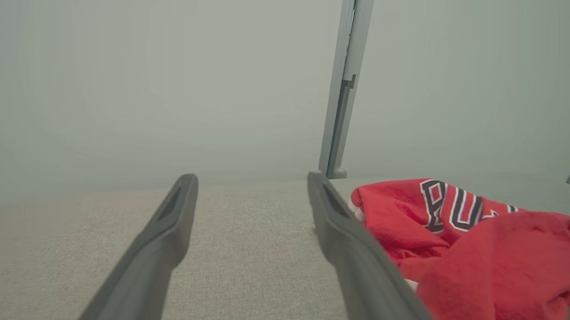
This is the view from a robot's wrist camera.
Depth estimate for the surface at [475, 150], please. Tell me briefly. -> 90.7 centimeters or so.
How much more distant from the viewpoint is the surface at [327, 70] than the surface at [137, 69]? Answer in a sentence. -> It's 12.8 centimeters deeper.
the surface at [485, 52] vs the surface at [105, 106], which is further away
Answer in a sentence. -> The surface at [485, 52] is the more distant one.
